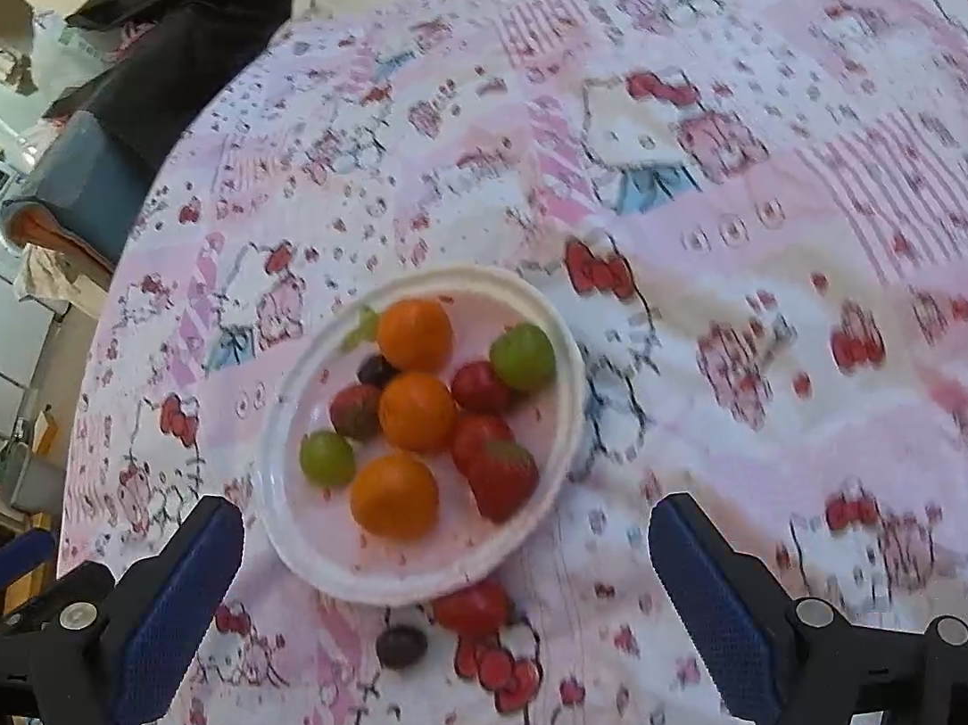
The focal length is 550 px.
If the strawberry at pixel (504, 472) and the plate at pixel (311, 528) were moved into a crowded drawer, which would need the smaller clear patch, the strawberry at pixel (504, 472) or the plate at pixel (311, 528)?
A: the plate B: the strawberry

B: the strawberry

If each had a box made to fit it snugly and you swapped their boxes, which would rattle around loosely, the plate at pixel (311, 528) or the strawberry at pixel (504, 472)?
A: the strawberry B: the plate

A: the strawberry

